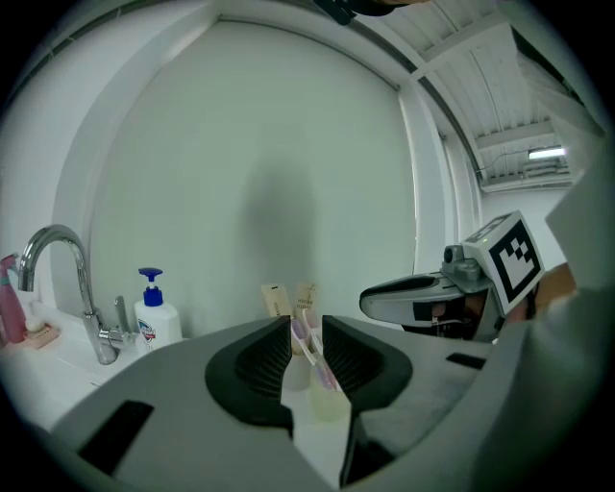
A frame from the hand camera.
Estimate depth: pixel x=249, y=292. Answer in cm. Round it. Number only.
40
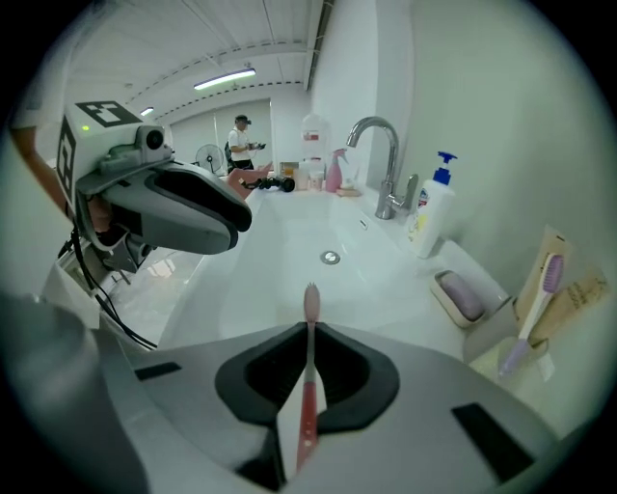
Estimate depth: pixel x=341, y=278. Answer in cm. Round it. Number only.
42
